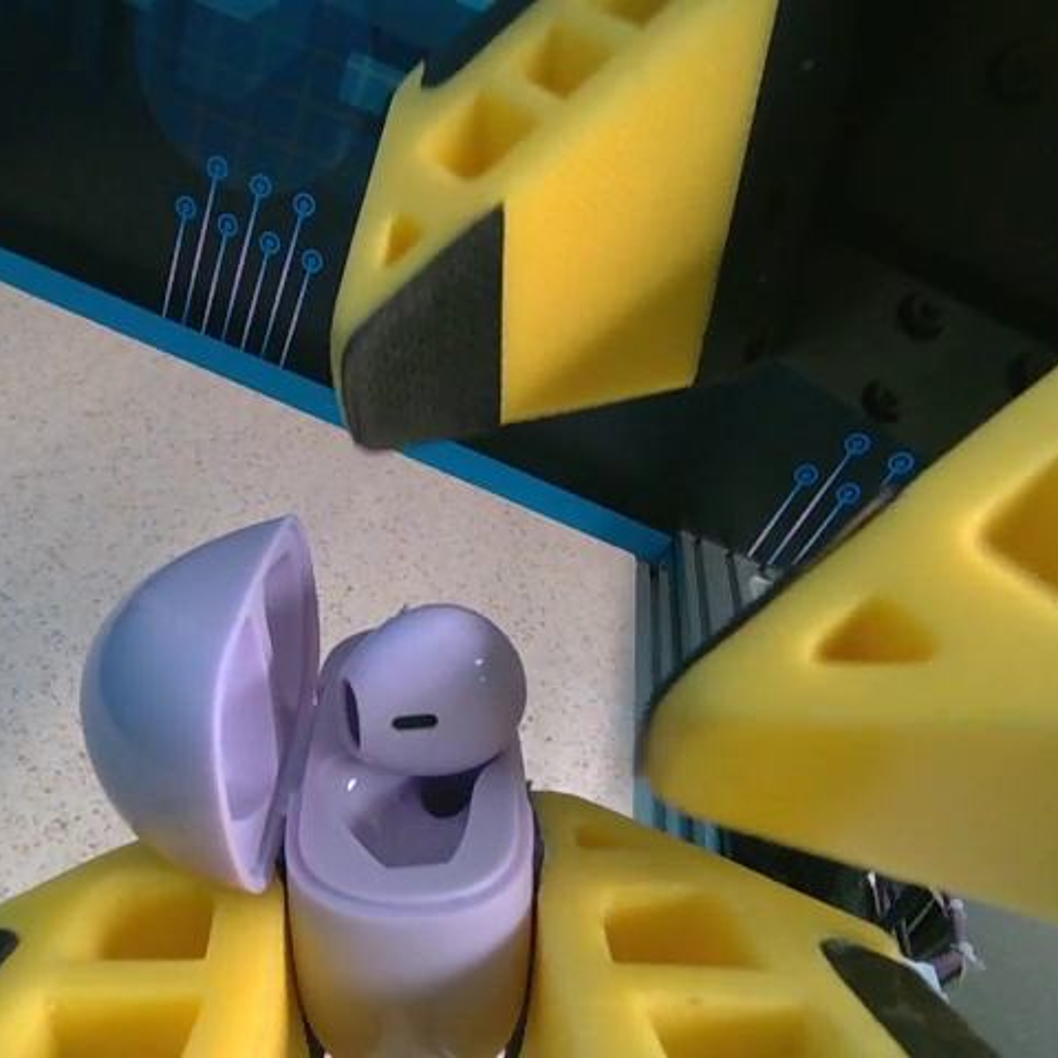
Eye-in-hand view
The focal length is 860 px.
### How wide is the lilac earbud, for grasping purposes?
16 mm

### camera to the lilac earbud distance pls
74 mm

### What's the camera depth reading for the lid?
64 mm

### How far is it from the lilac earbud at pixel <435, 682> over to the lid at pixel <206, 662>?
21 mm

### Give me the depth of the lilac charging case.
61 mm

